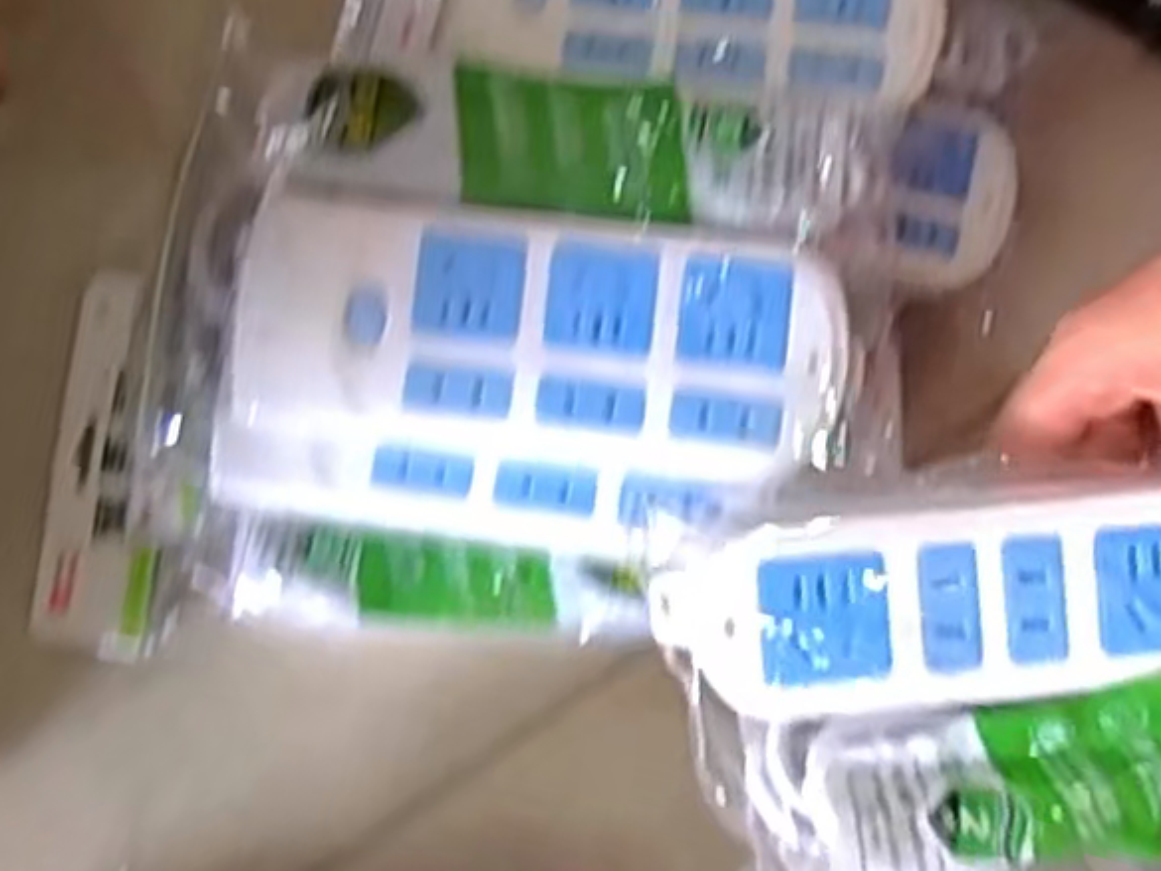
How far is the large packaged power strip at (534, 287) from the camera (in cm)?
44.1
